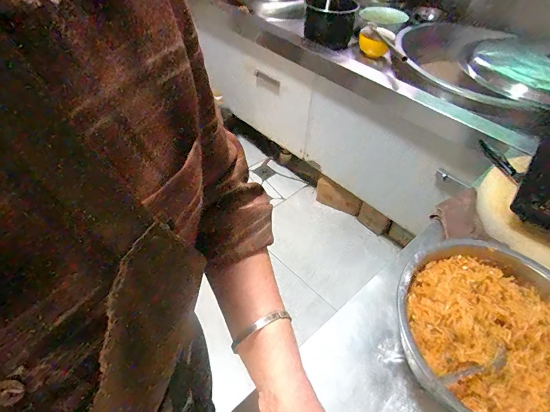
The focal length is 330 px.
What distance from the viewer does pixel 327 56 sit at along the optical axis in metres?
1.341

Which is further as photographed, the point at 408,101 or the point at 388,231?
the point at 388,231

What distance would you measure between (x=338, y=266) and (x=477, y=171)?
2.950 ft

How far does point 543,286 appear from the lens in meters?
0.511

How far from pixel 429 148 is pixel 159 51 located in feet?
4.035

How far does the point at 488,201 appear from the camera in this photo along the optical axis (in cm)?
72.9

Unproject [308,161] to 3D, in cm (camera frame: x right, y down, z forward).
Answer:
(18.3, -23.7, 174.9)

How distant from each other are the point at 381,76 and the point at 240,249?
44.57 inches

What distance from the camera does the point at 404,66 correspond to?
4.380 ft

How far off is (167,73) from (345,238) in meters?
1.713

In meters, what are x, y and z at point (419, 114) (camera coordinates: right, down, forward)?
(0.521, -0.327, 1.160)

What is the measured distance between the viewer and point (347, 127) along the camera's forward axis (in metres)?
1.501

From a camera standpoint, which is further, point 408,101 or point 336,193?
point 336,193

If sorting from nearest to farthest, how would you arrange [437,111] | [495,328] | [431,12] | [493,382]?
[493,382] < [495,328] < [437,111] < [431,12]

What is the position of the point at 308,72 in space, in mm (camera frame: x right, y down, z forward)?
(154, -595, 1471)

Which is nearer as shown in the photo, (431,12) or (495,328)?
(495,328)

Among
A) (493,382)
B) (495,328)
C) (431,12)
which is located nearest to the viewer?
(493,382)

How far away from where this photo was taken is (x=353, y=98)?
1.378m

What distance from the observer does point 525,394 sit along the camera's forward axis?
1.456 ft

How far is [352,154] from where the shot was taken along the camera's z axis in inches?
61.68

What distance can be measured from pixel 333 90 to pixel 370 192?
513 millimetres

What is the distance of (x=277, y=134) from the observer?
73.85 inches

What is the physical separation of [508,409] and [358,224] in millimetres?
1404
